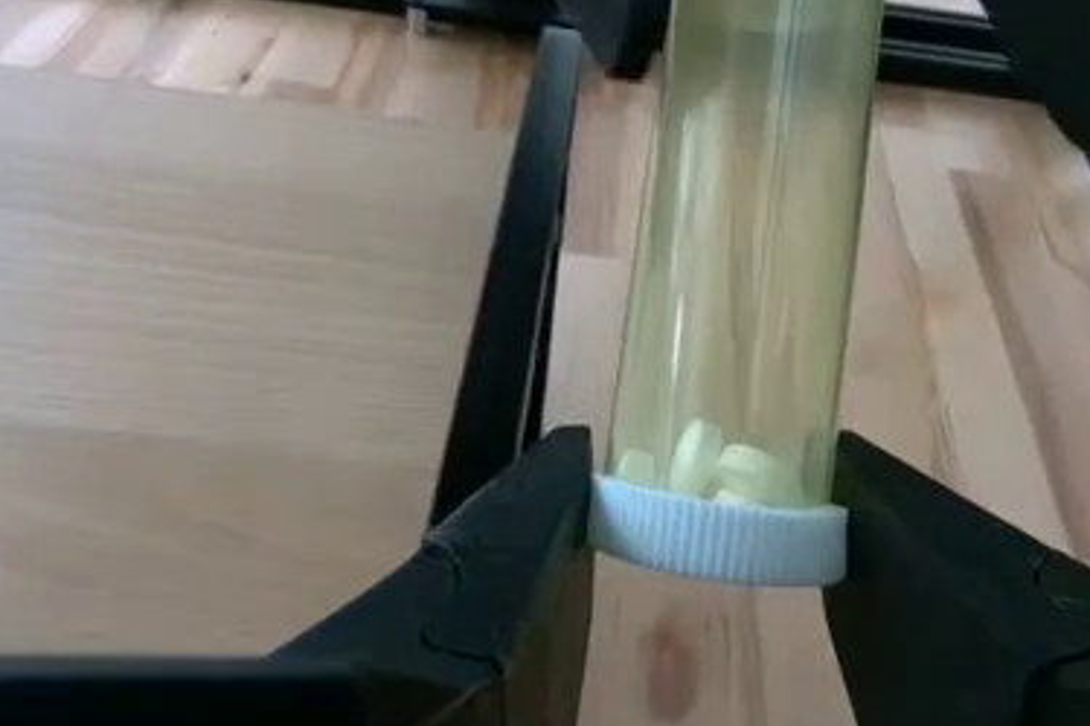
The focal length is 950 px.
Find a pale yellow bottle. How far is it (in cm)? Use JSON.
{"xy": [716, 509], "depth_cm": 8.5}
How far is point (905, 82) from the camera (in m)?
0.607
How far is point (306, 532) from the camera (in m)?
0.169
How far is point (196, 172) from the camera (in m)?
0.235
